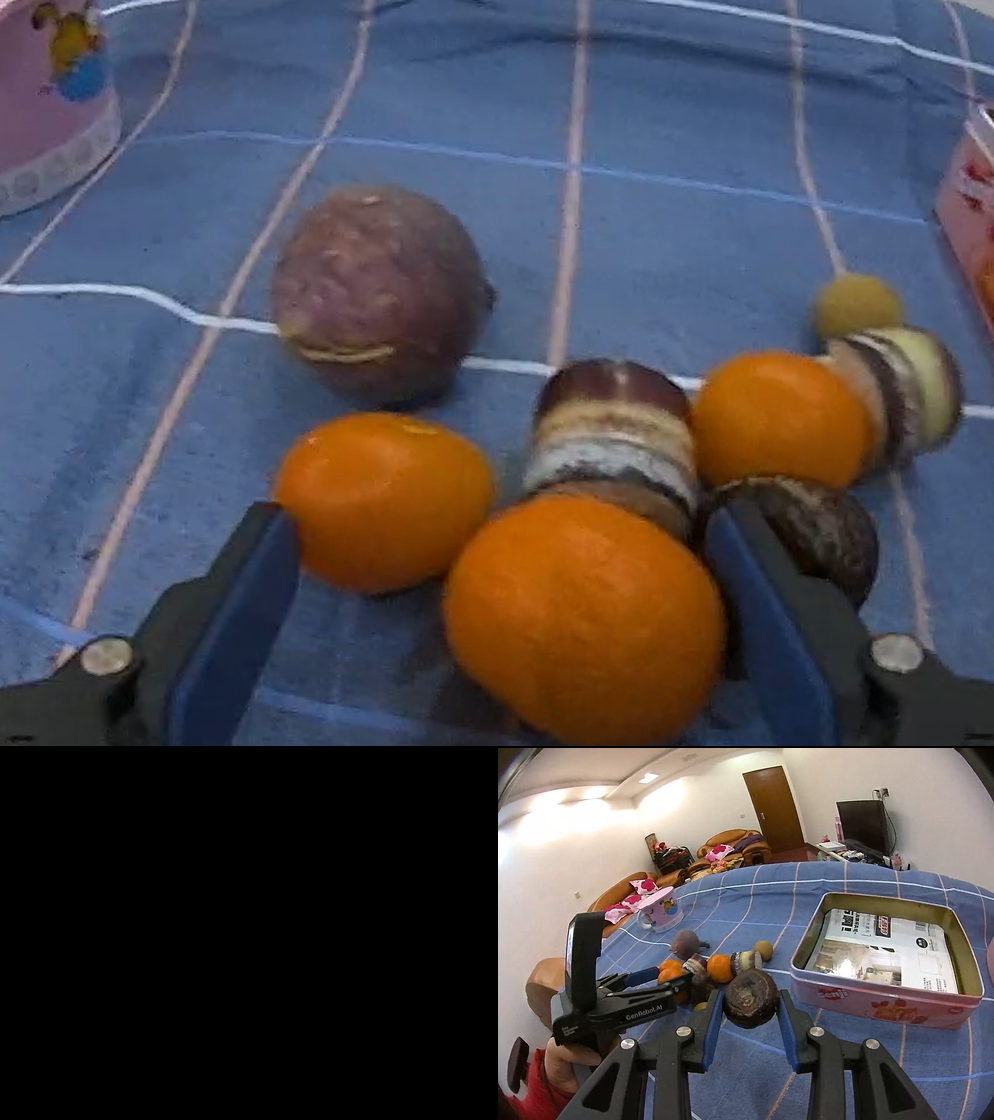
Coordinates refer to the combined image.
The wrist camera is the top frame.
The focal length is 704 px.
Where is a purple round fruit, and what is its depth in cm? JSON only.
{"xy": [377, 295], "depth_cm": 13.8}
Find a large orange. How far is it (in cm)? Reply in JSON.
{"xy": [582, 623], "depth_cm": 9.1}
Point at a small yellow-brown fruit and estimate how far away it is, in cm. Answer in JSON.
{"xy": [857, 304], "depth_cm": 17.2}
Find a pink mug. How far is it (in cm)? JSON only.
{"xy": [0, 109], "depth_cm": 19.0}
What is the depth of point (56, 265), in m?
0.193
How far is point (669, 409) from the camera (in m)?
0.132
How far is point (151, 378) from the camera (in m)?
0.164
